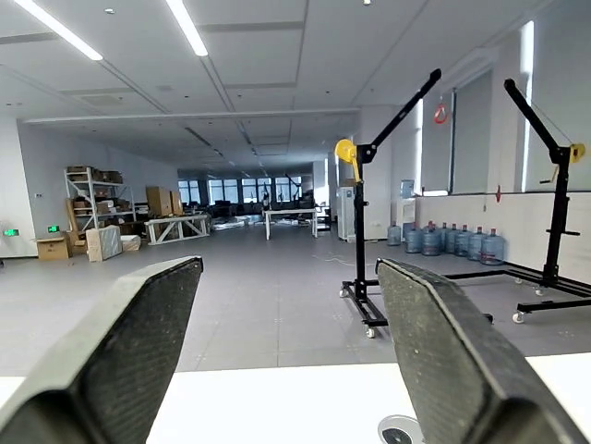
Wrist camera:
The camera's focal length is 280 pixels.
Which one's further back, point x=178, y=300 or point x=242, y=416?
point x=242, y=416
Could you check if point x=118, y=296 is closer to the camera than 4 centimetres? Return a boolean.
False
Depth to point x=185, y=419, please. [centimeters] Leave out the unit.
33.6
